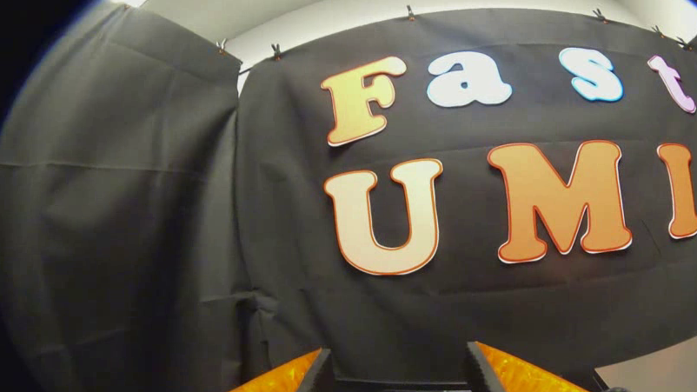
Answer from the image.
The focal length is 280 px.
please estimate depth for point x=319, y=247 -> Around 32.7 inches
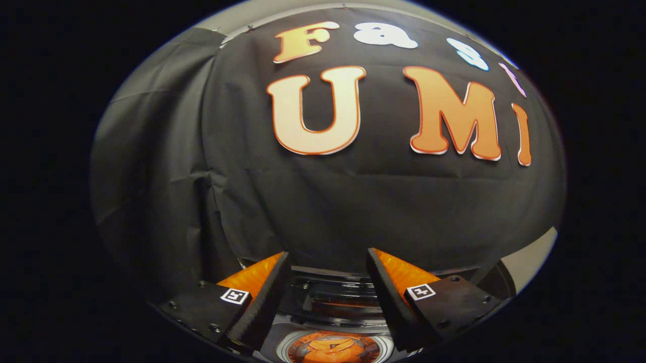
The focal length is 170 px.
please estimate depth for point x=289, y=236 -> Around 25.0 inches
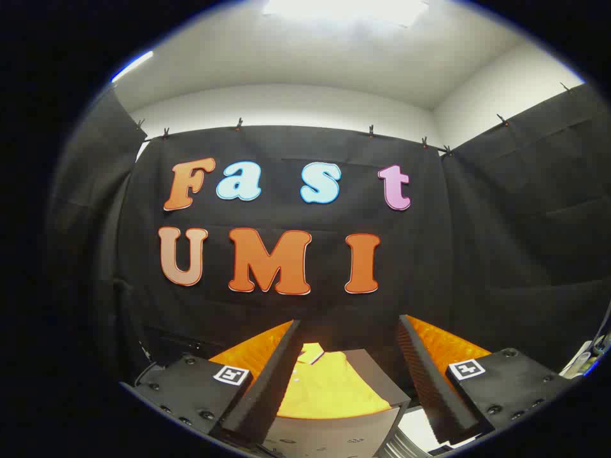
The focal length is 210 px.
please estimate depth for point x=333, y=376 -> Around 15.5 inches
